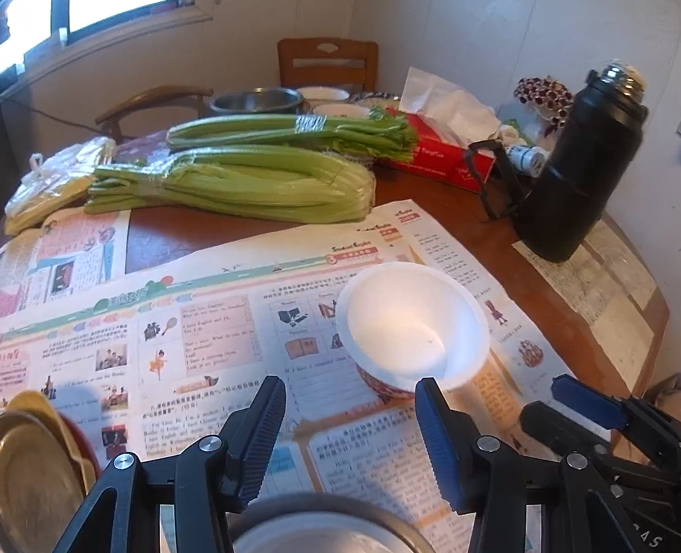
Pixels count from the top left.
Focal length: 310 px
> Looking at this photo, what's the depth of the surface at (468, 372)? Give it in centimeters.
17.7cm
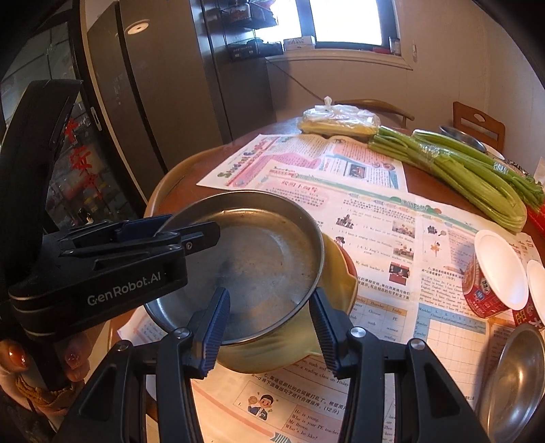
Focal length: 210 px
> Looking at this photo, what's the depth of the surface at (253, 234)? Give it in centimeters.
17.0cm
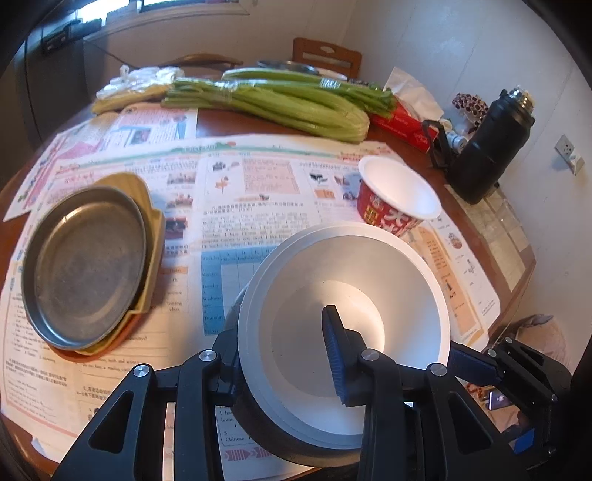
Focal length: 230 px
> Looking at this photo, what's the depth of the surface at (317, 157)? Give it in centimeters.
31.0cm
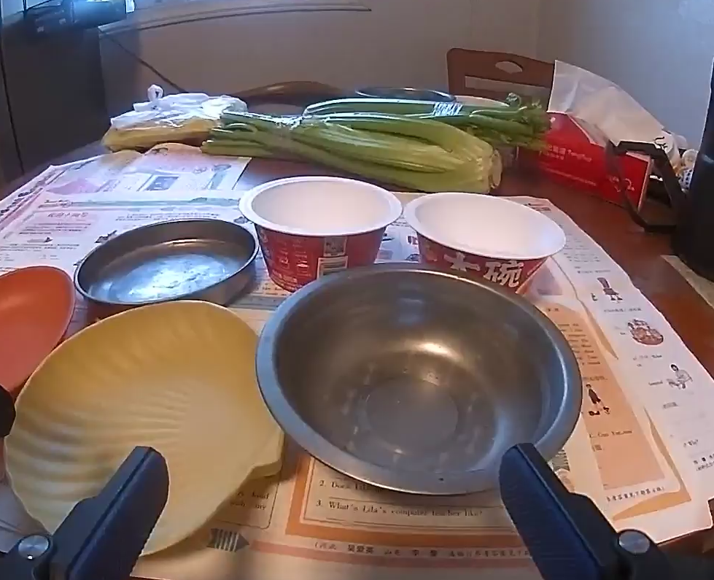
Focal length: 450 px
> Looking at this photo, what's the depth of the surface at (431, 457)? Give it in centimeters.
19.5cm
